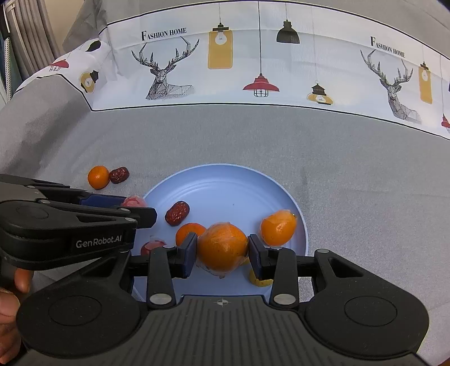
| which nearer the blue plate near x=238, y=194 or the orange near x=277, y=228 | the orange |
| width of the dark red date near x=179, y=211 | 2 centimeters |
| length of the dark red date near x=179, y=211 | 3 centimeters |
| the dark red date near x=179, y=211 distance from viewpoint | 25 centimeters |
